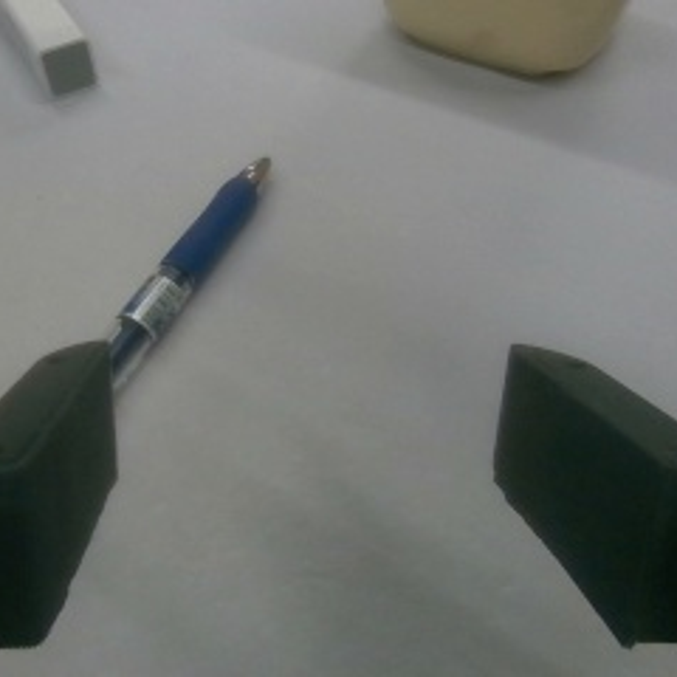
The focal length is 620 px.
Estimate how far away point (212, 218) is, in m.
0.176
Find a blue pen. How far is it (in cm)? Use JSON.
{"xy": [148, 314], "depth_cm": 15.4}
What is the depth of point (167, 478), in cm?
14.0
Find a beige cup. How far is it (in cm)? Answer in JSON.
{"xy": [523, 35], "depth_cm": 21.2}
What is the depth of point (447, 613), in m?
0.122
